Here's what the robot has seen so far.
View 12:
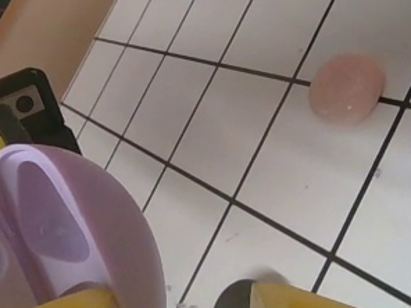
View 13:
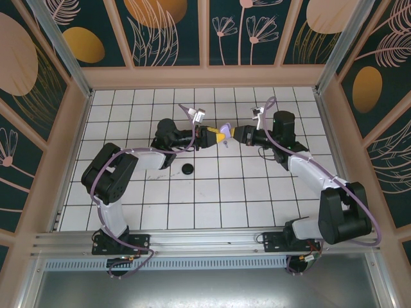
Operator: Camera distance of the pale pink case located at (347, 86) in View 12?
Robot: 34.3 centimetres
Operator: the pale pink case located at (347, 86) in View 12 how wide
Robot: 4.6 centimetres
